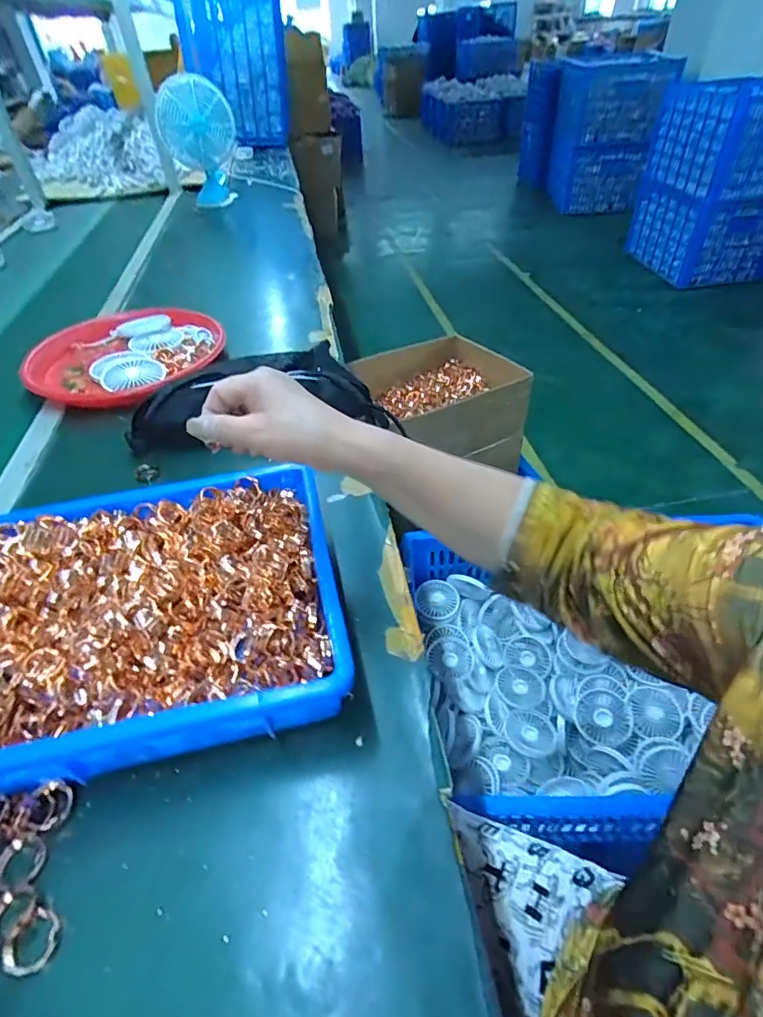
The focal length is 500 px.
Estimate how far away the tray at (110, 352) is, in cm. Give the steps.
Opposite edges: (20, 381), (226, 335)
True size ≈ 32.4 cm
Size in the image = sqrt((226 - 20)^2 + (381 - 335)^2) = 211 px
Depth = focal length * true size / size in the image = 500 * 32.4 / 211 = 76.8 cm
